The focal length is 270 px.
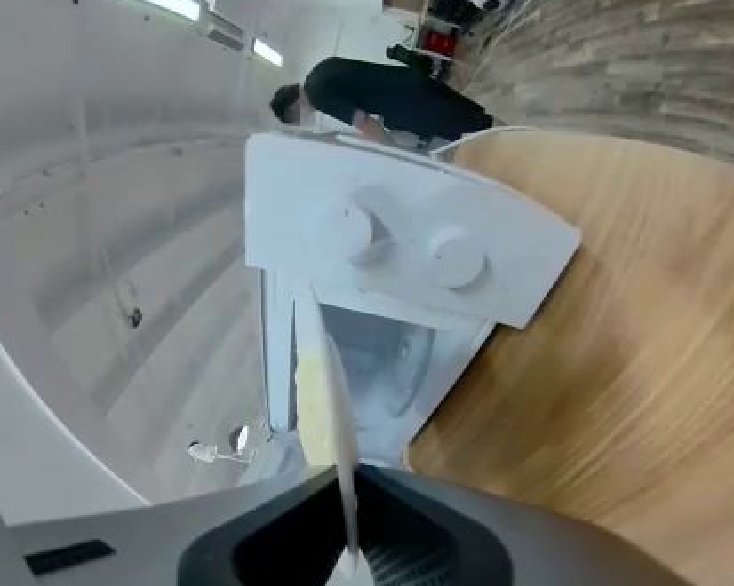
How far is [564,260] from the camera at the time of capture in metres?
0.182

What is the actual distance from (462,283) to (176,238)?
4548mm

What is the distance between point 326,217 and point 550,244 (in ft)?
0.523

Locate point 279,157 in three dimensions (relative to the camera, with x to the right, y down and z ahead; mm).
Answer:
(-53, -86, 159)

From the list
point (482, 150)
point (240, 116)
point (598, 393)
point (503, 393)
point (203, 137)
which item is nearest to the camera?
point (598, 393)

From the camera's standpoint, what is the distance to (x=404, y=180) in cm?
16.4

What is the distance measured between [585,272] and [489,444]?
7.36 inches

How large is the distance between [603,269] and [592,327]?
4.4 cm

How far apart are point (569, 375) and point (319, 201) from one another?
8.68 inches

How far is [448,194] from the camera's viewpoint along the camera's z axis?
6.55 inches

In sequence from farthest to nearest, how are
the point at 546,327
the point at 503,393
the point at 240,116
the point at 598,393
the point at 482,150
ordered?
1. the point at 240,116
2. the point at 482,150
3. the point at 503,393
4. the point at 546,327
5. the point at 598,393

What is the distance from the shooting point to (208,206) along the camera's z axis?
4.258m

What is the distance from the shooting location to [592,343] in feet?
0.521

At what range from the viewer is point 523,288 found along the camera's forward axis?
198mm

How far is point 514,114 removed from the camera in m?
1.837

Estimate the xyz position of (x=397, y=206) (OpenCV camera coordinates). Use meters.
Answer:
(0.019, -0.056, 0.173)

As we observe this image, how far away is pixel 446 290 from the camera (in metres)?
0.204

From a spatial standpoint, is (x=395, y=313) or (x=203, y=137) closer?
(x=395, y=313)

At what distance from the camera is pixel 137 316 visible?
88.31 inches

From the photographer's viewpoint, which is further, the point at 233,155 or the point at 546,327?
the point at 233,155

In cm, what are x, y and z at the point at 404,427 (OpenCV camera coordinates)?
(6.2, 21.3, 39.2)

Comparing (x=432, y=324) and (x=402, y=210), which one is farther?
(x=432, y=324)

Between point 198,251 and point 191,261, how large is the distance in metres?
0.245
